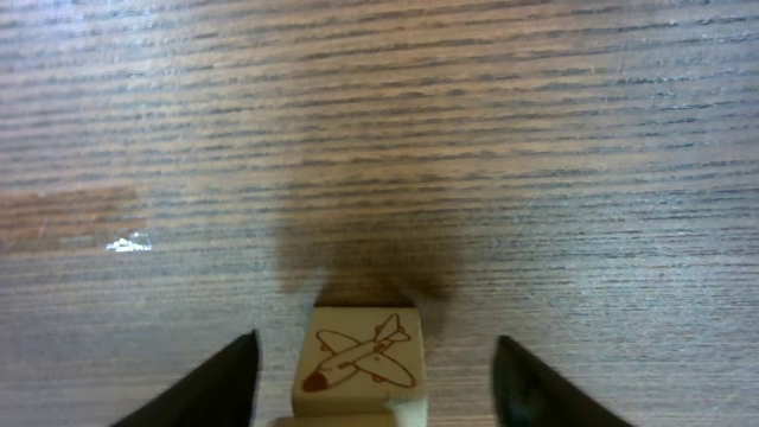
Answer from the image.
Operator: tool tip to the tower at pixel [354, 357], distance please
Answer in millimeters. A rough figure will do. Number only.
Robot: 6
